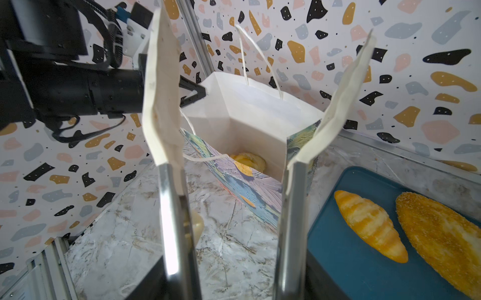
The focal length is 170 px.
What's the camera depth reading for the croissant at (369,225)? Approximately 0.309 m
For the croissant at (369,225), what's the left/right correction for the gripper? Right 0.247 m
